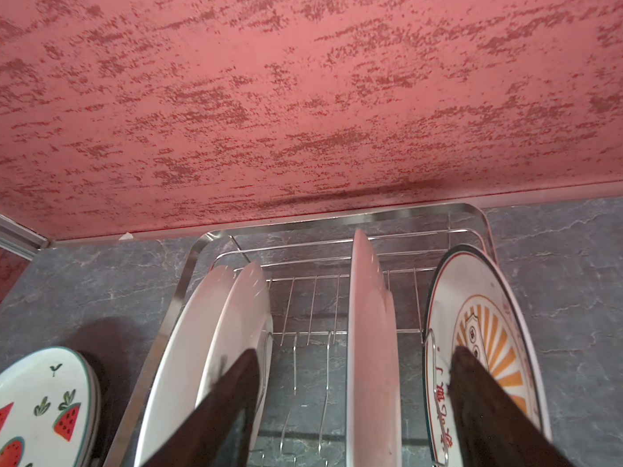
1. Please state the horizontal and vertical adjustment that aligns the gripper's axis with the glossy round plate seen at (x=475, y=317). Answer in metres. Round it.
0.09 right, then 0.08 down
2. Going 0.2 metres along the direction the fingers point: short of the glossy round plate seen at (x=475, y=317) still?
no
